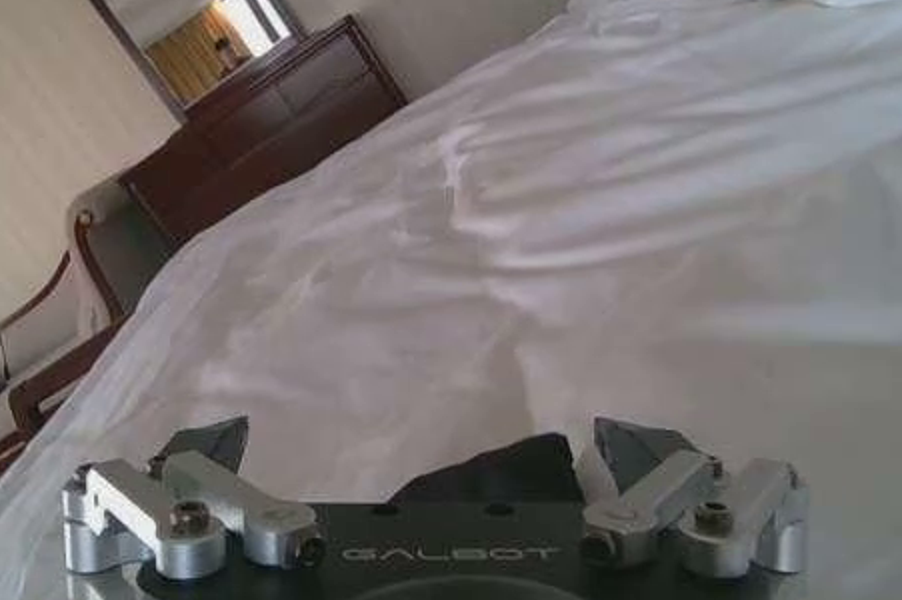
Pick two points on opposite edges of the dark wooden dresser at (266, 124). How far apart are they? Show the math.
Actual size ≈ 114.6 cm
Edges: (141, 205), (375, 55)
Apparent size = √((375 - 141)² + (205 - 55)²) = 278 px
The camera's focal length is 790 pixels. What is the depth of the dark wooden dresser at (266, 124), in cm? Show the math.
Depth = focal length · actual size / apparent size = 790 · 114.6 / 278 = 325.7 cm
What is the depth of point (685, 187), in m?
0.486
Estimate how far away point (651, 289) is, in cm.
41.2
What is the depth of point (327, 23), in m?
3.465
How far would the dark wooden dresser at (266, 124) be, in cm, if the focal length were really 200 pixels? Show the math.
Depth = focal length · actual size / apparent size = 200 · 114.6 / 278 = 82.4 cm
